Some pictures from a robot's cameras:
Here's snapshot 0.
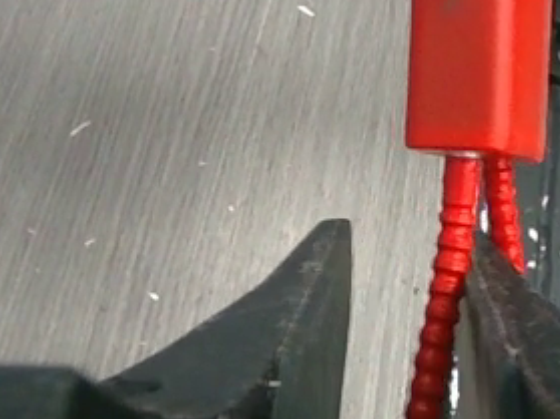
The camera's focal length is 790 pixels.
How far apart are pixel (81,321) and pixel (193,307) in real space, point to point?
About 4.3 cm.

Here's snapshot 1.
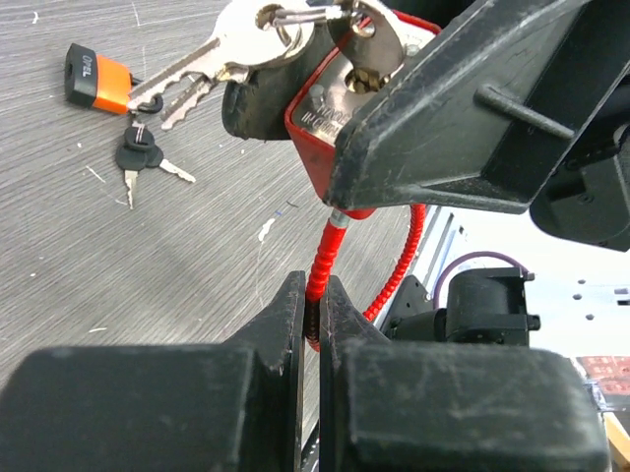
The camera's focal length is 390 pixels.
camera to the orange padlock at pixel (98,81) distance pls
About 28.8 cm.

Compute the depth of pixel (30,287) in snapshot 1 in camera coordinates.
About 23.0 cm.

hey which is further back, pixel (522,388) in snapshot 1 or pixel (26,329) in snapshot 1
Pixel (26,329) in snapshot 1.

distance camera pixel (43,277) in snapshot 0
About 32.2 cm.

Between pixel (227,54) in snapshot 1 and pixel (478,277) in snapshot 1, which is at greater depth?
Pixel (478,277) in snapshot 1.

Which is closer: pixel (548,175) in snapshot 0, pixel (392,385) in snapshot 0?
Pixel (392,385) in snapshot 0.

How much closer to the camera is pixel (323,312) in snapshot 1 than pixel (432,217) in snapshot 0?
27.5 cm.

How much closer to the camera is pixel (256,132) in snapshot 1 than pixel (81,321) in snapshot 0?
24.7 cm.

